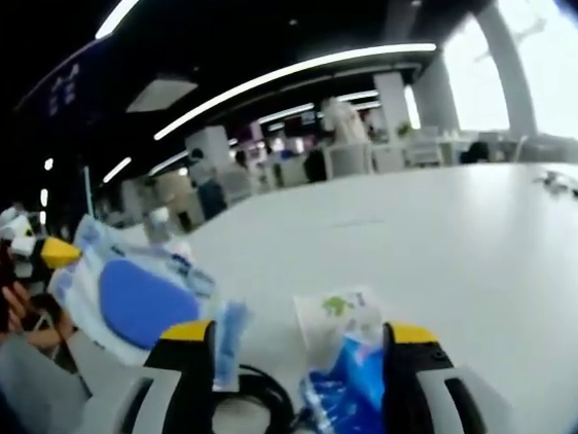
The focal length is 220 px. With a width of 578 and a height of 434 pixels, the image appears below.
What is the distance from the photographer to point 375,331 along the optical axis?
17.8 centimetres

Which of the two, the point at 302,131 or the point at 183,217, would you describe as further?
the point at 183,217

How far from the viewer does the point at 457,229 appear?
339mm

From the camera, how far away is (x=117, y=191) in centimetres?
409.9

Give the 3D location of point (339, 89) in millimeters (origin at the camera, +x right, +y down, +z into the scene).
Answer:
(1220, -3153, 4641)

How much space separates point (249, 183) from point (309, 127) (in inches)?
52.62

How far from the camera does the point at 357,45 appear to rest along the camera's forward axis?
281.2 cm

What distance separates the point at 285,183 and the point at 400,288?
16.495 feet

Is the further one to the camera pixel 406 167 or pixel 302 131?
pixel 302 131

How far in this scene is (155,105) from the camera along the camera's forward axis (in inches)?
108.61

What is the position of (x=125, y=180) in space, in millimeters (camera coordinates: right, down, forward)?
(-3990, -949, 4213)

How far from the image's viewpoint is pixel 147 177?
441.9cm

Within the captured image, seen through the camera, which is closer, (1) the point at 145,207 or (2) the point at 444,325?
(2) the point at 444,325

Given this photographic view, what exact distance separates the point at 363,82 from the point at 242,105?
3029mm

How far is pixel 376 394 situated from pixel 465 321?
0.14 m

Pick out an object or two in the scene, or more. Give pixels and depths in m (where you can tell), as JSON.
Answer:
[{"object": "coiled black cable", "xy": [249, 408]}, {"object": "blue-and-white packet", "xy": [136, 298]}, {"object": "white sachet", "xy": [339, 316], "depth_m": 0.183}, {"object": "blue packet", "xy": [351, 404], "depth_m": 0.120}, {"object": "white table", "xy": [492, 240]}]

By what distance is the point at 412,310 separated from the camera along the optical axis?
0.697ft

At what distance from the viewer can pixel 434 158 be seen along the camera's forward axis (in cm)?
256.2
